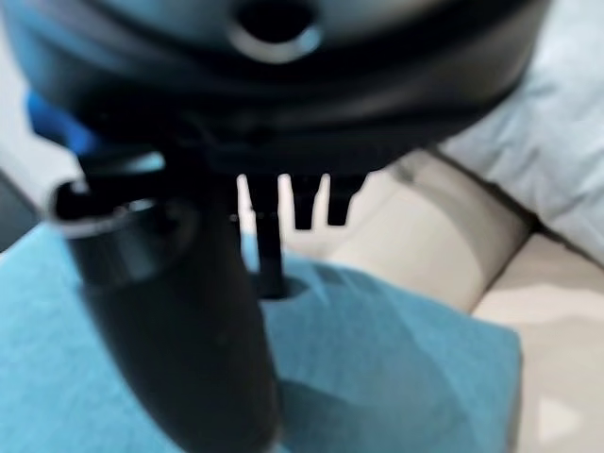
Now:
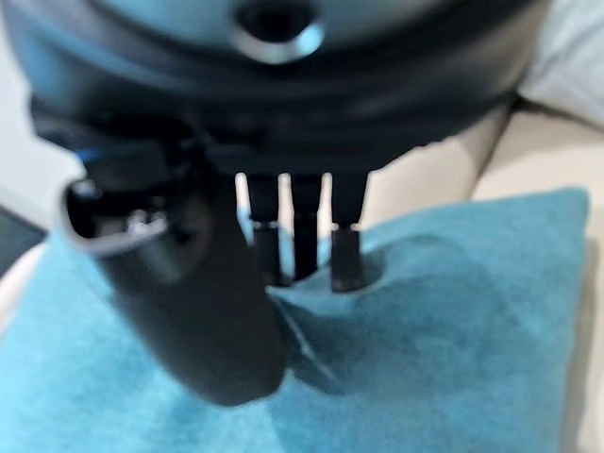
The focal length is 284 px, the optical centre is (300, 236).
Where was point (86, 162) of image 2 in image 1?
on the gripper
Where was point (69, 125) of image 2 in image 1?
on the gripper
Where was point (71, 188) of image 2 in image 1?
on the gripper
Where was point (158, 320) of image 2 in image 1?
on the gripper
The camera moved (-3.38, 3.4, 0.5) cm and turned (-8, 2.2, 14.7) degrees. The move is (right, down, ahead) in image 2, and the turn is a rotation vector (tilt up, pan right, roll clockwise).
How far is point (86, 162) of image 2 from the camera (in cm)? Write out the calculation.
In image 1: it moves with the camera, so can't triangulate
Depth by eye: about 5.4 cm
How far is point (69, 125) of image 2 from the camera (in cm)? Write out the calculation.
In image 1: it moves with the camera, so can't triangulate
Depth by eye: about 5.2 cm
